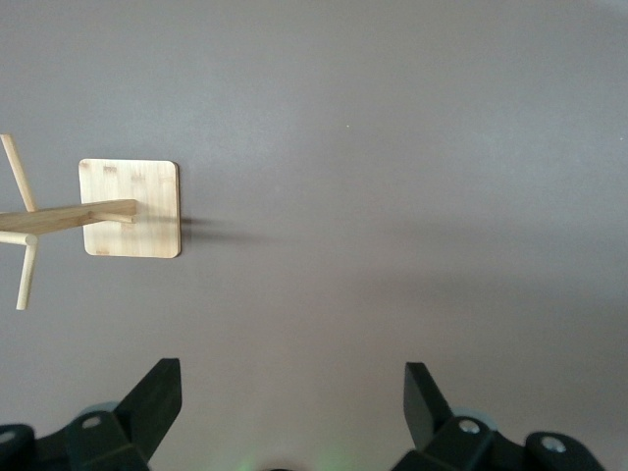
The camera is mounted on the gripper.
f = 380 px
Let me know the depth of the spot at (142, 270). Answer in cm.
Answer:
64.6 centimetres
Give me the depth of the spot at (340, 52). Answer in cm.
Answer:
58.1 centimetres
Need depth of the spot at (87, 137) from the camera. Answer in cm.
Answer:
61.0 centimetres
